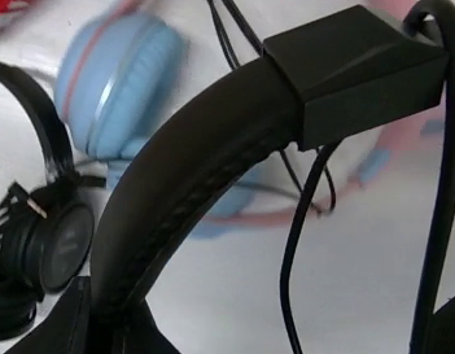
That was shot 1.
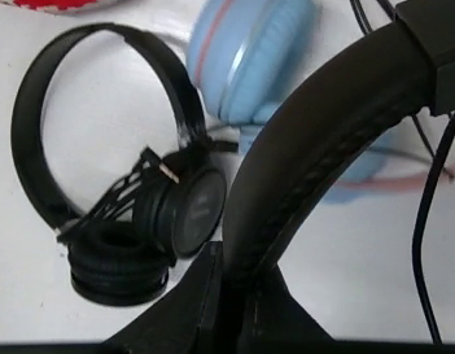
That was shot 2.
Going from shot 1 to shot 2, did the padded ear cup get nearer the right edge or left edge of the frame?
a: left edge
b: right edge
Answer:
b
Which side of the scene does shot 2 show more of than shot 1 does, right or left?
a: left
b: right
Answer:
a
